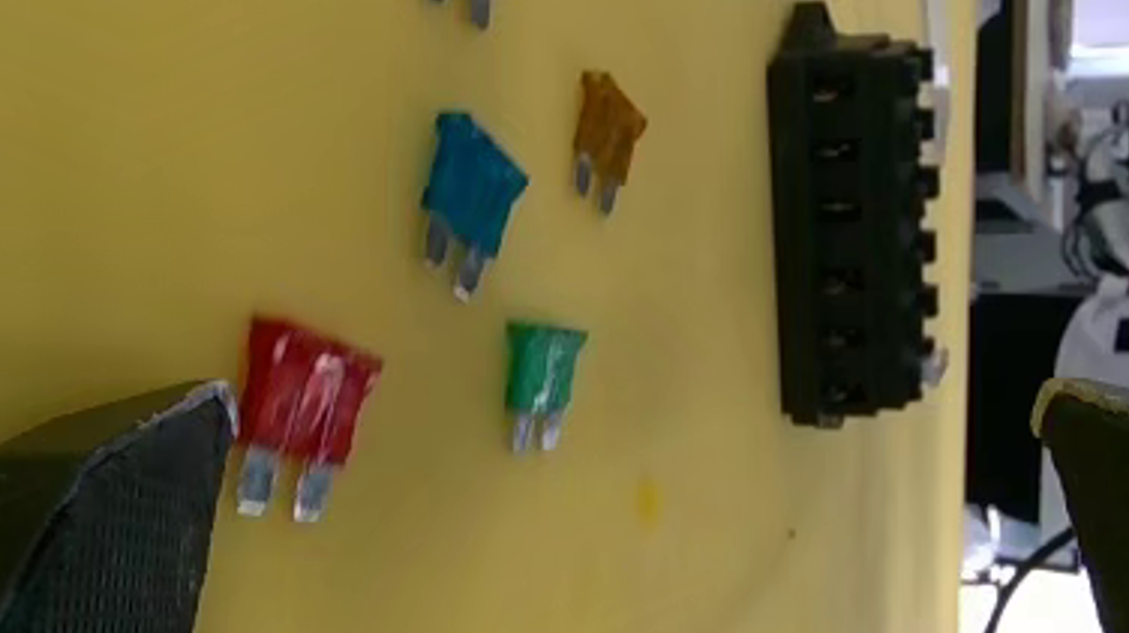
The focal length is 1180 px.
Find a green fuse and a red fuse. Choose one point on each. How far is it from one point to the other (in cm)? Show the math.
Green fuse: pixel (541, 346), depth: about 16.2 cm
Red fuse: pixel (307, 382), depth: about 11.6 cm
Offset across the image: about 2.4 cm
Depth offset = 16.2 - 11.6 = 4.6 cm
Total distance = sqrt(offset across the image^2 + depth offset^2) = sqrt(2.4^2 + 4.6^2) = 5.2 cm
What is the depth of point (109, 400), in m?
0.094
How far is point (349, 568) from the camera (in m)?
0.125
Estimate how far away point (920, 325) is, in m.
0.289
